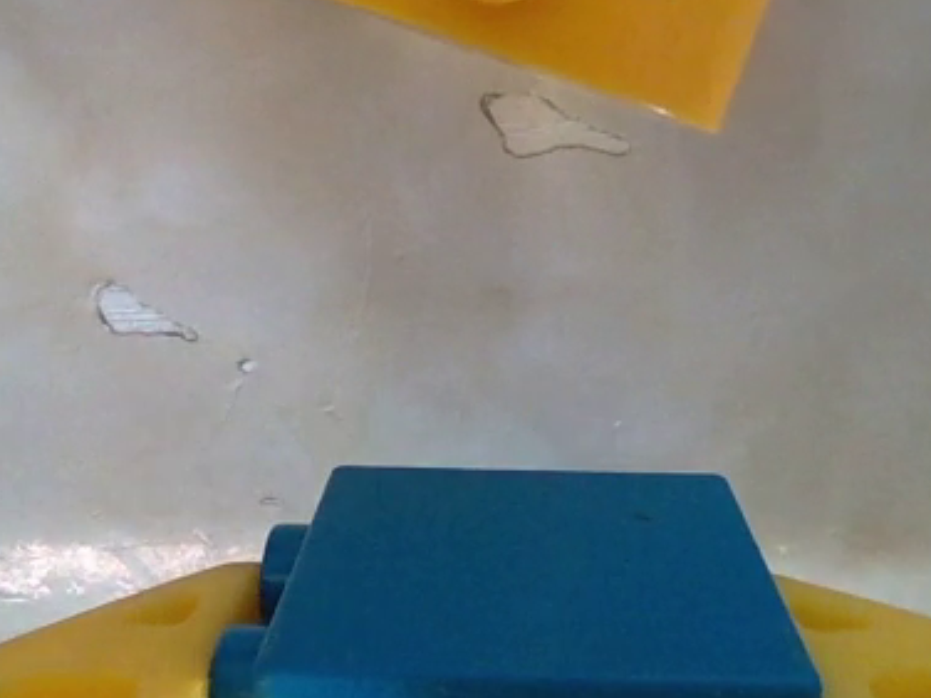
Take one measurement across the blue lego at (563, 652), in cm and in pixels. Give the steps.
True size ≈ 4.3 cm
Edges: (216, 652), (805, 652)
Size in the image = 805 - 216 = 589 px
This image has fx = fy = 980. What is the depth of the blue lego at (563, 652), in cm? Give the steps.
Depth = focal length · true size / size in the image = 980 · 4.3 / 589 = 7.2 cm
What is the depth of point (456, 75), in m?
0.11
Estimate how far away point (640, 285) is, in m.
0.11
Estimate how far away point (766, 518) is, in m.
0.12
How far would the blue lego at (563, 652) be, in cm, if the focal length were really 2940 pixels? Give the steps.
Depth = focal length · true size / size in the image = 2940 · 4.3 / 589 = 21.5 cm
